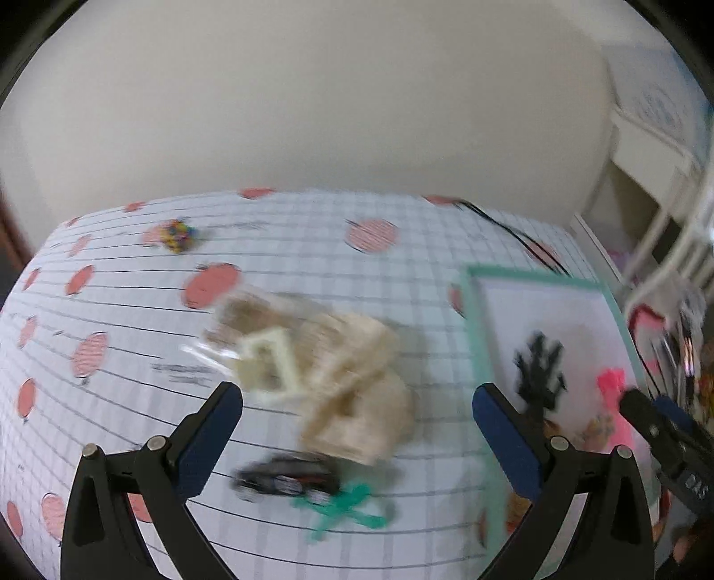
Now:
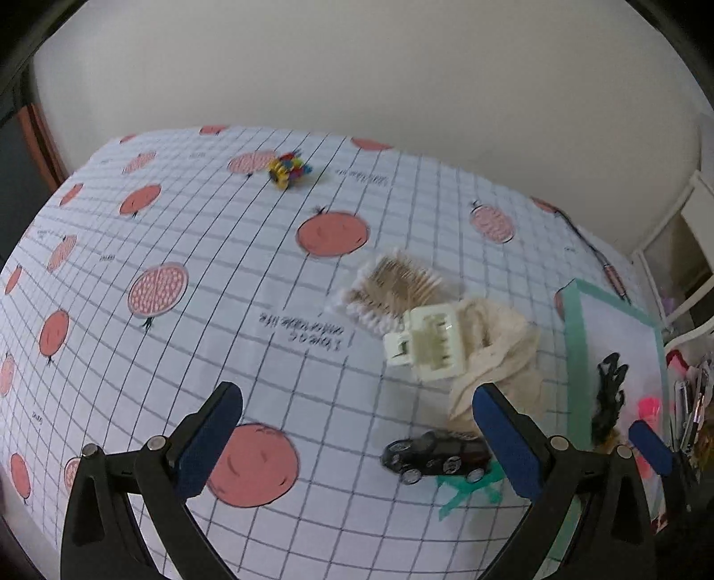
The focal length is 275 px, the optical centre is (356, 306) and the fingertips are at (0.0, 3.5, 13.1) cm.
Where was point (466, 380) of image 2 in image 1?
[312, 400]
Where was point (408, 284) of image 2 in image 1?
[250, 319]
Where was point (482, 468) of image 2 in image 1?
[323, 491]
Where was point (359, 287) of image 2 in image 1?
[211, 329]
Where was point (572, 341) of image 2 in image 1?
[474, 335]
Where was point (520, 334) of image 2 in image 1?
[361, 343]
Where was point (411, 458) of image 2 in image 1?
[242, 478]
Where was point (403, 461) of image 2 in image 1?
[239, 481]
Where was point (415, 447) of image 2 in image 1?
[249, 467]
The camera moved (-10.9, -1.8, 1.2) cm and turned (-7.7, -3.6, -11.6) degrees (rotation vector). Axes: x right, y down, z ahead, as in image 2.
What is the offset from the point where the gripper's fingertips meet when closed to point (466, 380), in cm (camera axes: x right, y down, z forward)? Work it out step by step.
Same point in image 1: (312, 400)
Lens distortion: too large to triangulate
Depth by eye: about 16.8 cm
Right of the camera: about 7.4 cm
Down from the camera: about 4.9 cm
Offset = (right, down, depth) - fingertips = (7.4, 4.9, 16.8) - (0.0, 3.5, 13.1) = (7.4, 1.4, 3.7) cm
Would closing now pinch that exact spot? no
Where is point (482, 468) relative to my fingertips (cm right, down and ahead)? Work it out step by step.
Same point in image 1: (323, 491)
Lens distortion: too large to triangulate
Depth by eye: about 13.8 cm
Right of the camera: about 8.0 cm
Down from the camera: about 10.2 cm
Offset = (right, down, depth) - fingertips = (8.0, 10.2, 13.8) - (0.0, 3.5, 13.1) = (8.0, 6.7, 0.7) cm
Would closing now pinch that exact spot? no
